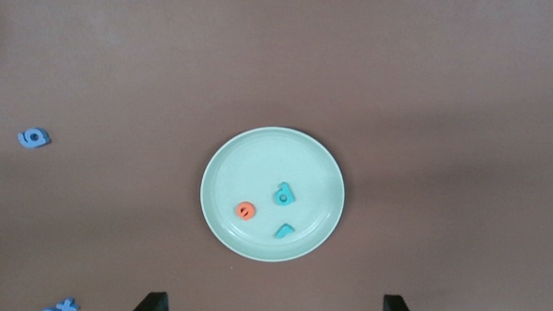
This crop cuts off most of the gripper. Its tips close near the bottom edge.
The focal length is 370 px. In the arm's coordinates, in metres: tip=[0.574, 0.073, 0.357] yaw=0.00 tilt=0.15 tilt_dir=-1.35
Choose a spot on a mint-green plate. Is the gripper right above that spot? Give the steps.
Mint-green plate: pixel (261, 159)
Where the gripper would land: (283, 147)
Offset right in the image ≈ -0.031 m
Offset up in the image ≈ -0.017 m
Image right, in the arm's axes = (cos(yaw), sin(yaw)) = (cos(0.00), sin(0.00)) = (1.000, 0.000)
Image up, in the arm's axes = (-sin(yaw), cos(yaw)) = (0.000, 1.000)
Move = offset right × image right + offset up × image up = -0.031 × (1.000, 0.000) + (-0.017) × (0.000, 1.000) = (-0.031, -0.017) m
New position = tip + move = (0.574, 0.073) + (-0.031, -0.017) = (0.543, 0.056) m
Length of the move = √((-0.031)² + (-0.017)²) = 0.035 m
Lined up (within 0.02 m)? 0.035 ≥ 0.02, so no
